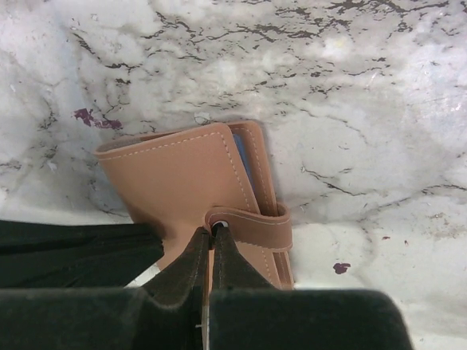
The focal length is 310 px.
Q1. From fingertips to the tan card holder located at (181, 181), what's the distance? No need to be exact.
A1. 30 mm

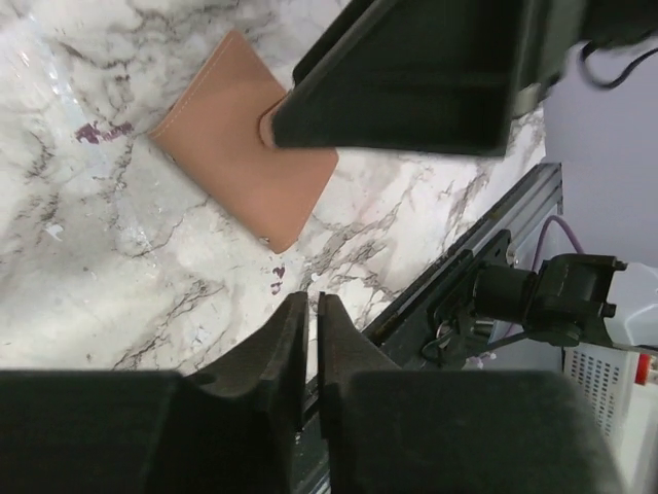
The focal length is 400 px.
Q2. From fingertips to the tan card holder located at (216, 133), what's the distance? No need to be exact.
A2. 114 mm

